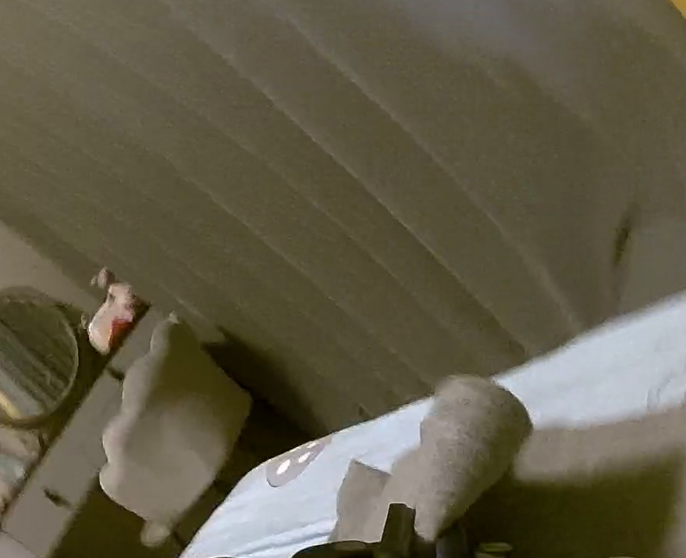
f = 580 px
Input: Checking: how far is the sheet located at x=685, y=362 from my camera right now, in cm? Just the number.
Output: 23.6
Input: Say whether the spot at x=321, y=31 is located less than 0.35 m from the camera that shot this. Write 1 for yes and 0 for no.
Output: 0
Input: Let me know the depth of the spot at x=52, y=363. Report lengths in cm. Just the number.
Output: 173.2
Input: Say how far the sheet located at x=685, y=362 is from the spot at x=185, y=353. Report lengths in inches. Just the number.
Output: 49.6
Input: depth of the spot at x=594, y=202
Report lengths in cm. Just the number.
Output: 83.1
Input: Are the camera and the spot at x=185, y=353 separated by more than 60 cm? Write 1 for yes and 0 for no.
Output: 1
